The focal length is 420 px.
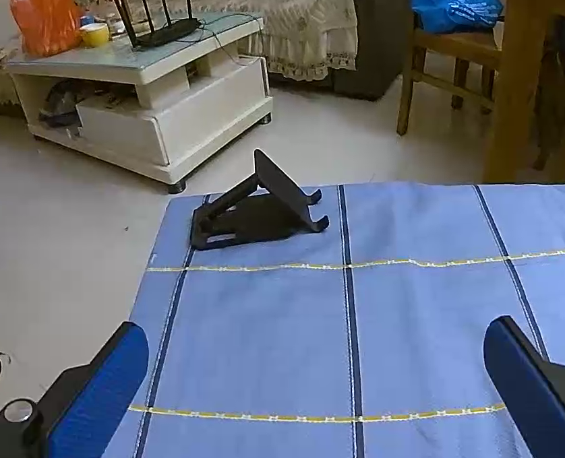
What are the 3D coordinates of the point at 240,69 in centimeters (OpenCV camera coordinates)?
(-15.9, -57.7, 141.8)

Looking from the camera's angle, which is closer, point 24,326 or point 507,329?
point 507,329

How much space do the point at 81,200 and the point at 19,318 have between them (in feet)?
1.72

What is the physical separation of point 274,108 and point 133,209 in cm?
77.3

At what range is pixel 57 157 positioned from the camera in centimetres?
164.6

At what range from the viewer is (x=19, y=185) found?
151.7 cm

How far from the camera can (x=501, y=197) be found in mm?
436

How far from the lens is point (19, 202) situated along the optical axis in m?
1.42

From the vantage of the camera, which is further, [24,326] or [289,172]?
[289,172]

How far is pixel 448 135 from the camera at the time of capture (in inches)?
56.37

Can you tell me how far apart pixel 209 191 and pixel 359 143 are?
1.837ft

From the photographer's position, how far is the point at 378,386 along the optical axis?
293 mm

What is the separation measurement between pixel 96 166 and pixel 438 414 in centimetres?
157.6

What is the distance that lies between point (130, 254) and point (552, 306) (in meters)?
1.05

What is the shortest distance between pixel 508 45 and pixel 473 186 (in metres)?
0.52

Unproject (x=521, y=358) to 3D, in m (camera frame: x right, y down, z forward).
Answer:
(0.057, 0.032, 0.084)

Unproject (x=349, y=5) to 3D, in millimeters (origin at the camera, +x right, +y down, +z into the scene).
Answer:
(252, -878, 1438)

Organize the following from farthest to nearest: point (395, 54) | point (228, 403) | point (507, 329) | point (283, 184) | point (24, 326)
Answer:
point (395, 54)
point (24, 326)
point (283, 184)
point (228, 403)
point (507, 329)

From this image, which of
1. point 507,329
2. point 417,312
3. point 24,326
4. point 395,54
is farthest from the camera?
point 395,54

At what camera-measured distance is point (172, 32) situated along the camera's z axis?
1201mm

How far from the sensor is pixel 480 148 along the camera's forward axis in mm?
1349

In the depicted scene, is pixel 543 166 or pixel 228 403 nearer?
pixel 228 403

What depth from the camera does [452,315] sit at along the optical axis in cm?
33.1
